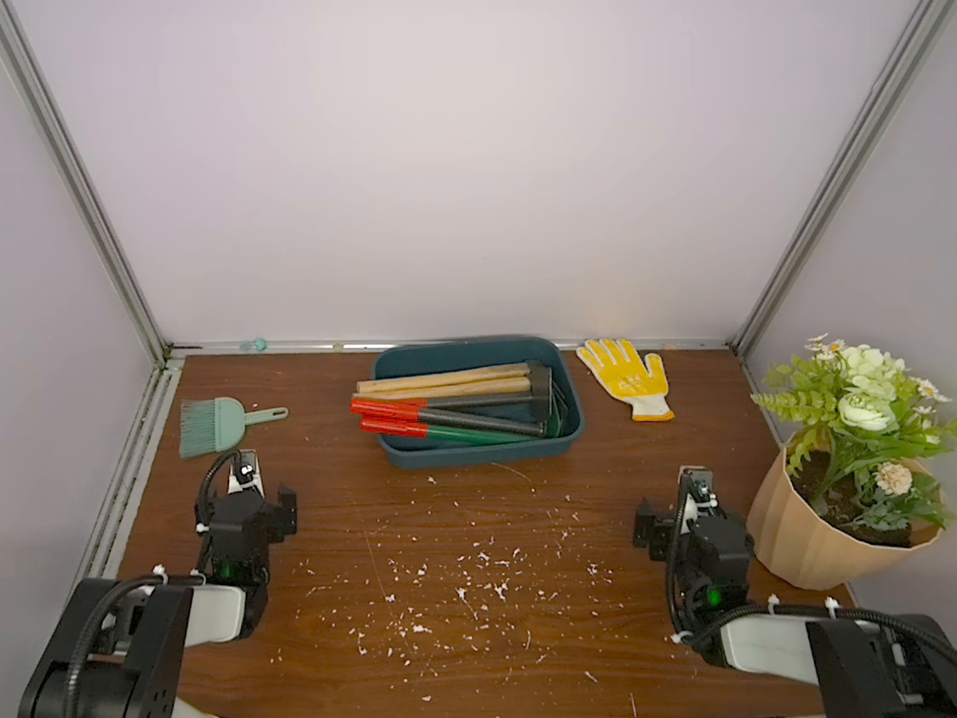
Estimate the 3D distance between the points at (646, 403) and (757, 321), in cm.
28.7
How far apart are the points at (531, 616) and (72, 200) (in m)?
0.958
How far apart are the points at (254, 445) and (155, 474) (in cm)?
17.5
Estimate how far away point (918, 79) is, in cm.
83.2
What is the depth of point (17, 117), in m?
0.865
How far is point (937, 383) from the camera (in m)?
0.733
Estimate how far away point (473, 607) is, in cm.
89.5
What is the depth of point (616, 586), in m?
0.928
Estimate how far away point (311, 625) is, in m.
0.883
